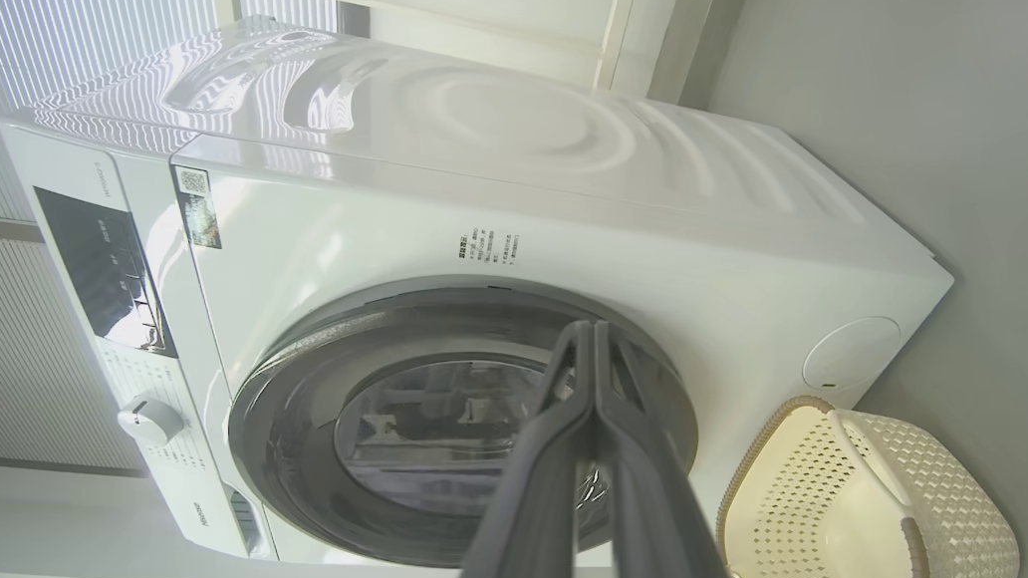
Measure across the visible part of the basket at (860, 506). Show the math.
Actual size ~ 29.5 cm
Opposite edges: (721, 506), (995, 506)
Apparent size = 995 - 721 = 274 px
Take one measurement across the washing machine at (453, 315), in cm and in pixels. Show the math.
Actual size ~ 68.8 cm
Opposite edges: (404, 564), (503, 70)
Apparent size = sqrt((503 - 404)**2 + (564 - 70)**2) = 504 px
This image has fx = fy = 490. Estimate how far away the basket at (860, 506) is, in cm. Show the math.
Distance from the camera = focal length * actual size / apparent size = 490 * 29.5 / 274 = 52.8 cm
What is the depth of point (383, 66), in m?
0.614
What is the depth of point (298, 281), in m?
0.409
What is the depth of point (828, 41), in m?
0.762
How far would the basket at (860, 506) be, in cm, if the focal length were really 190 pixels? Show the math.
Distance from the camera = focal length * actual size / apparent size = 190 * 29.5 / 274 = 20.5 cm
